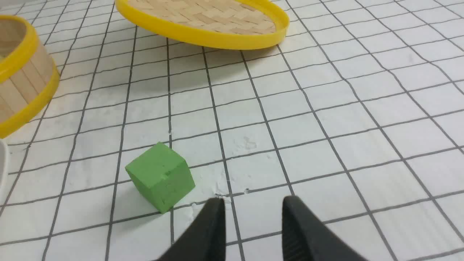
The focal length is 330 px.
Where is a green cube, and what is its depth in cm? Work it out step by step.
Location: (158, 171)
Endpoints: (143, 153), (181, 198)
Span in the image = sqrt((181 - 143)^2 + (198 - 153)^2) = 59 px
True span ≈ 4.7 cm
Depth = focal length * true span / span in the image = 330 * 4.7 / 59 = 26.3 cm
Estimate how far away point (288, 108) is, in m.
0.34
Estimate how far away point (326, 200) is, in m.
0.25
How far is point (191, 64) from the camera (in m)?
0.42
